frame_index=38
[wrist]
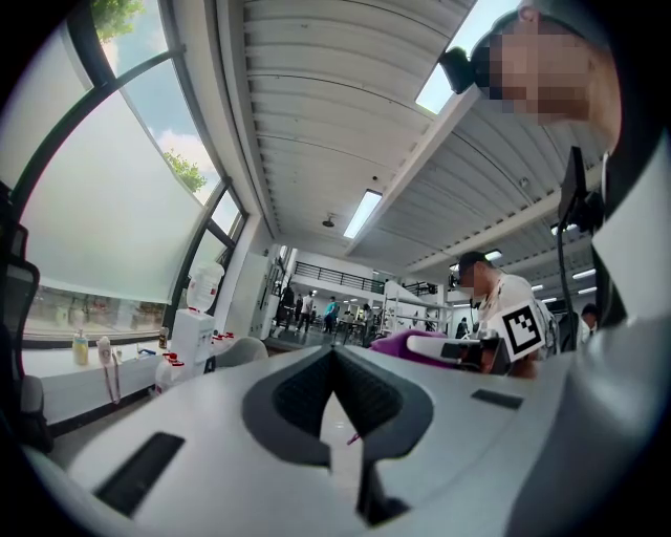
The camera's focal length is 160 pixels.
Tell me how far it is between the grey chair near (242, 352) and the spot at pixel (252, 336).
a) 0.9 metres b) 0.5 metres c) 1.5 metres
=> c) 1.5 metres
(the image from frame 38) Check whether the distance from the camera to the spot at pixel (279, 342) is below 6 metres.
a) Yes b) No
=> a) Yes
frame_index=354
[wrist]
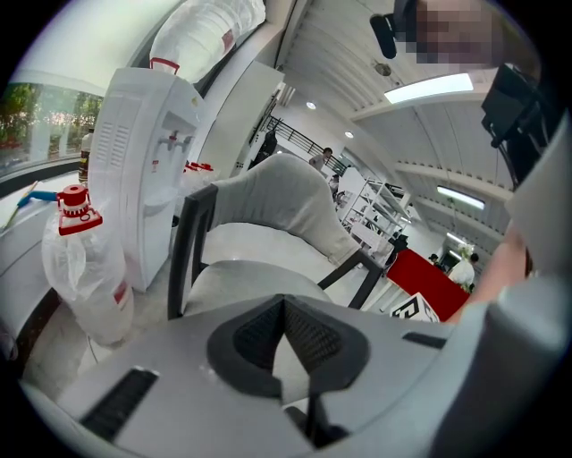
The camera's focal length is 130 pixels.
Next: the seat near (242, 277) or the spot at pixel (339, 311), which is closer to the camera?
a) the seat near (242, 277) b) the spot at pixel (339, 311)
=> b) the spot at pixel (339, 311)
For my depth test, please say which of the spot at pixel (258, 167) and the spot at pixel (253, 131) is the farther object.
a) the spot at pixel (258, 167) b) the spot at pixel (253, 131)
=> b) the spot at pixel (253, 131)
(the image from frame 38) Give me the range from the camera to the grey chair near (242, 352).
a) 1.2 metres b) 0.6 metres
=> a) 1.2 metres
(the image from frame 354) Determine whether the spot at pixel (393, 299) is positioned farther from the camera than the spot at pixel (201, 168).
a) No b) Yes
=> b) Yes
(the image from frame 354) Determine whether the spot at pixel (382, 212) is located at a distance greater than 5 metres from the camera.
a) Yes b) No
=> b) No
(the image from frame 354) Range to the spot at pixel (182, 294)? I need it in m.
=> 0.2 metres.
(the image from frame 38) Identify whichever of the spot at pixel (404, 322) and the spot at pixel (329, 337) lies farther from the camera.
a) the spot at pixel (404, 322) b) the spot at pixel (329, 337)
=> b) the spot at pixel (329, 337)
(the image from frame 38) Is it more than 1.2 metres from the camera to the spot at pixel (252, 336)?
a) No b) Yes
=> b) Yes
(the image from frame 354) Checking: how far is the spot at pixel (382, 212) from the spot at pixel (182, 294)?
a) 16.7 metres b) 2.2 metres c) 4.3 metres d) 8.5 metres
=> c) 4.3 metres
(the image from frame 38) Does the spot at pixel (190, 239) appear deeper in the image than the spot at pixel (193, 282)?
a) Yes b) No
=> a) Yes
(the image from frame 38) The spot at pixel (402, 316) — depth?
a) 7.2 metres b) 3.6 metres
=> b) 3.6 metres
